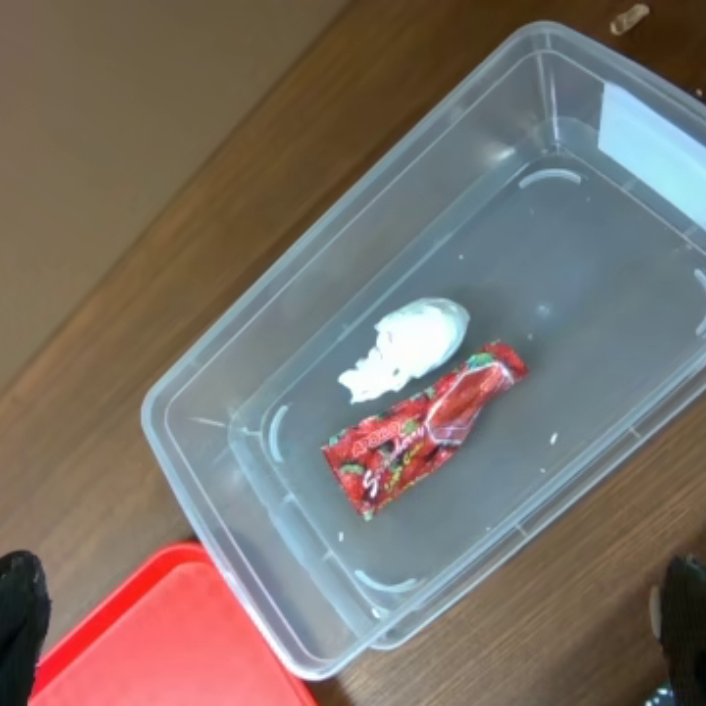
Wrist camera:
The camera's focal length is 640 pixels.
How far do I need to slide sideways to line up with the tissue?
3.2 centimetres right
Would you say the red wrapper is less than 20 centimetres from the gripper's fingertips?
no
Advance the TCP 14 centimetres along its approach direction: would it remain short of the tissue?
yes
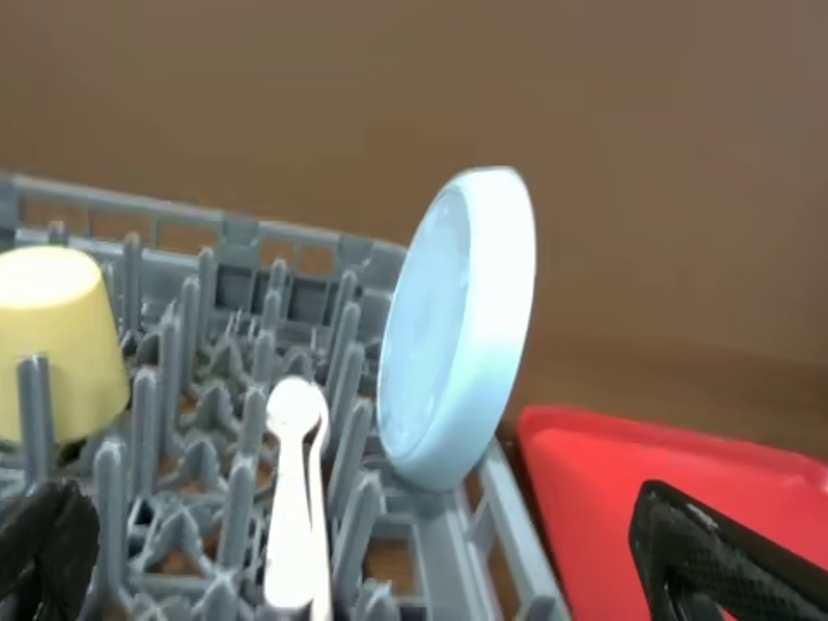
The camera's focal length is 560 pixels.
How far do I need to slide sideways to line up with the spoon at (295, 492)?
3.6 centimetres left
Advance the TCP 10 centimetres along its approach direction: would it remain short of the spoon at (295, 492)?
yes
